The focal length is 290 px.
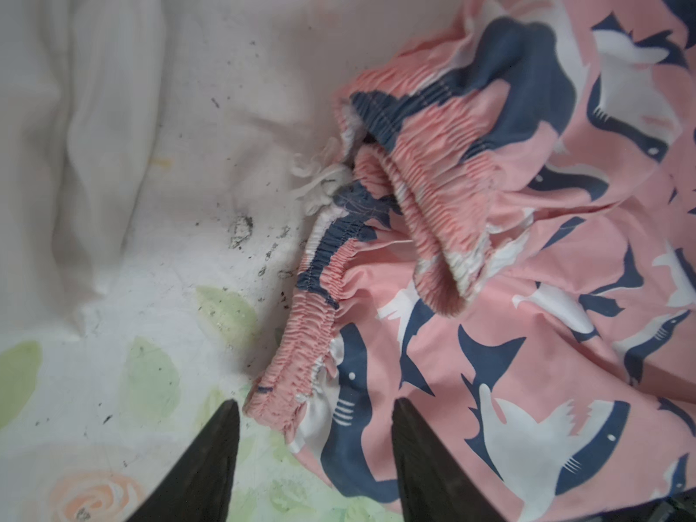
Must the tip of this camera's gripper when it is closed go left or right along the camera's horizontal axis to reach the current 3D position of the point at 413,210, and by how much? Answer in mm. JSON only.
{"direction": "right", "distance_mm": 35}

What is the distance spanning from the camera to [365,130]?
0.122 meters

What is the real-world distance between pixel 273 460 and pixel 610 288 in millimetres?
253

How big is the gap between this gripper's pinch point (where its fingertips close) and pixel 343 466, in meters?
0.078

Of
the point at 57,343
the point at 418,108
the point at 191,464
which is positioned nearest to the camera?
the point at 191,464

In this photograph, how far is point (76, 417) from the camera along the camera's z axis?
13.8cm

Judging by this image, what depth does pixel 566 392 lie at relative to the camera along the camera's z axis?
22.8 cm

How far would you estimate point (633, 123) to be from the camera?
0.167m

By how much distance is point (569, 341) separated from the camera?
0.238 m

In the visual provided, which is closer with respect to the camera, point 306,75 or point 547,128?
point 547,128

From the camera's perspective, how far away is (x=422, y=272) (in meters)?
0.123

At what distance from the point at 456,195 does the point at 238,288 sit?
4.60 inches

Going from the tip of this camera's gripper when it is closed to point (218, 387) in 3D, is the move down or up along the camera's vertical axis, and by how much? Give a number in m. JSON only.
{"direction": "down", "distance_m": 0.020}

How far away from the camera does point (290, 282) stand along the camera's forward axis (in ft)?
0.557

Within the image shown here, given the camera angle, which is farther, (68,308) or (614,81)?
(614,81)

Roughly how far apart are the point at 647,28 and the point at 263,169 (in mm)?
238

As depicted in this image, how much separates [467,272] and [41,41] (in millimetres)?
177

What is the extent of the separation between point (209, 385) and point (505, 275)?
0.633 ft

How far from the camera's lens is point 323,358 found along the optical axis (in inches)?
6.13

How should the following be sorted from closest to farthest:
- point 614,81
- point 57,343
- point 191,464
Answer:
1. point 191,464
2. point 57,343
3. point 614,81

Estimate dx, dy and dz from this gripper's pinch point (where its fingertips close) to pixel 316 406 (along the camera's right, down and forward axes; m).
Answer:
(-0.007, 0.023, 0.060)

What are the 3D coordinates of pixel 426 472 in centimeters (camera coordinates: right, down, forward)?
(1.9, 4.8, 7.5)

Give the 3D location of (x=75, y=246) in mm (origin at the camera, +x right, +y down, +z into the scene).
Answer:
(-118, -6, 115)

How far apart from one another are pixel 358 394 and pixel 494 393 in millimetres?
112

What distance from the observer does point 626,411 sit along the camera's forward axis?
237mm

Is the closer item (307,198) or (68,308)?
(68,308)

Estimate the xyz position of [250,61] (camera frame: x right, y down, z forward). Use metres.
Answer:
(-0.049, -0.092, 0.138)
